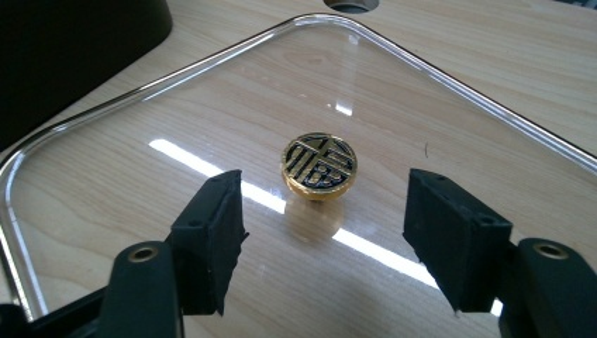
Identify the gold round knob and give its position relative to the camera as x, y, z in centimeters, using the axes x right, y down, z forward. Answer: (0.8, -0.6, 13.3)
